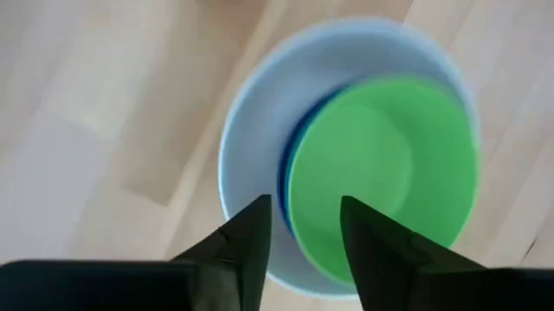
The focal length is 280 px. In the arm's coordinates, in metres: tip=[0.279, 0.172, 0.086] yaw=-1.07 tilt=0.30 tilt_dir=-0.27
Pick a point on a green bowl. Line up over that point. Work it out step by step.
Green bowl: pixel (380, 173)
Spot straight below the gripper: (266, 167)
Offset right in the picture ~ 0.073 m
Offset up in the picture ~ -0.002 m
Picture right, in the arm's axes = (cos(yaw), sin(yaw)) = (cos(-1.07), sin(-1.07)) = (0.480, -0.877)
Picture up, in the arm's axes = (-sin(yaw), cos(yaw)) = (0.877, 0.480)
Move = offset right * picture right + offset up * picture up = 0.073 * (0.480, -0.877) + (-0.002) * (0.877, 0.480) = (0.033, -0.065) m
Target = tip + move = (0.279, 0.172) + (0.033, -0.065) = (0.312, 0.107) m
Length of the move = sqrt(0.033**2 + (-0.065)**2) = 0.073 m
Already lined up (within 0.02 m)? 0.073 >= 0.02, so no
